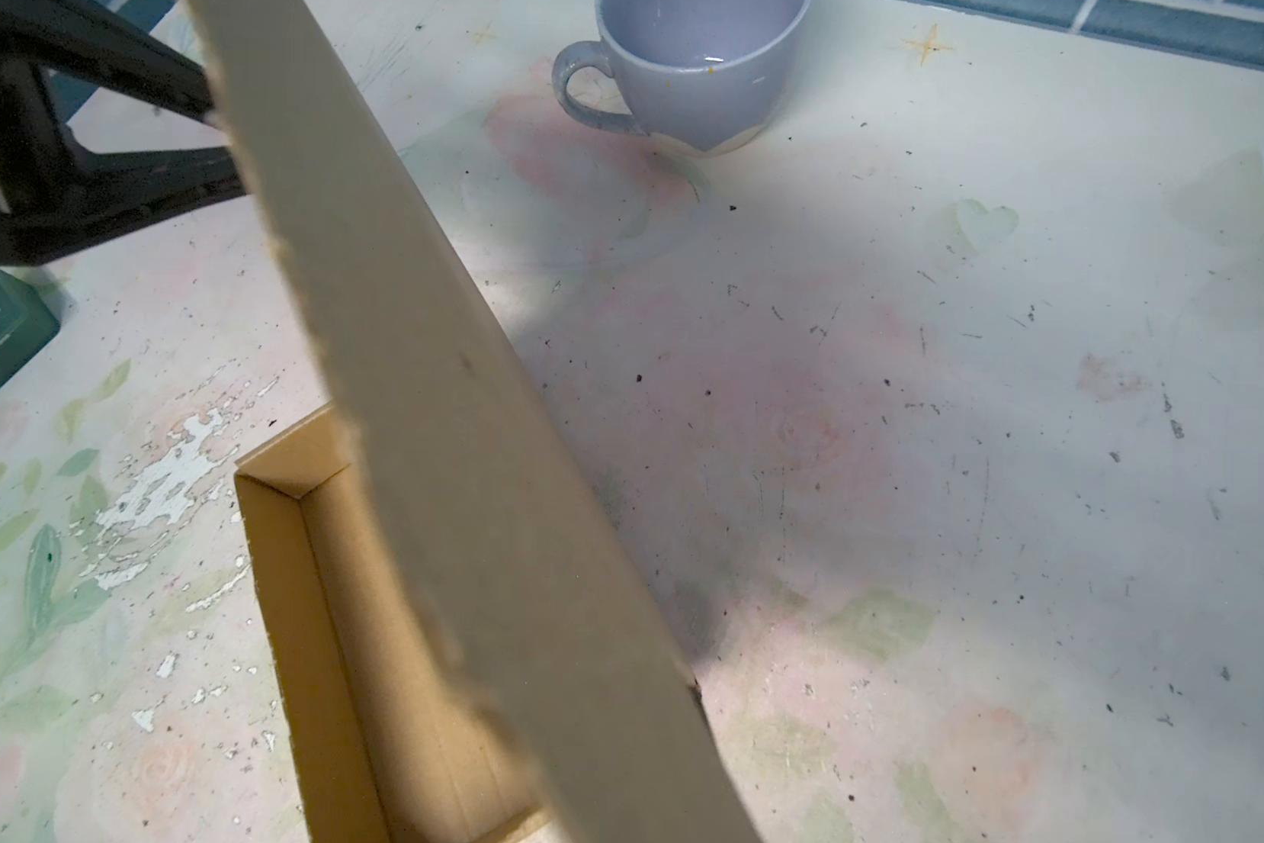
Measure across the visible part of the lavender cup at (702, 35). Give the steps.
True size ≈ 11.6 cm
Edges: (595, 2), (794, 64)
Size in pixels = √((794 − 595)² + (64 − 2)²) = 208 px
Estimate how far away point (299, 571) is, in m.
0.268
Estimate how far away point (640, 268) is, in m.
0.322
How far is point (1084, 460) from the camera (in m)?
0.253
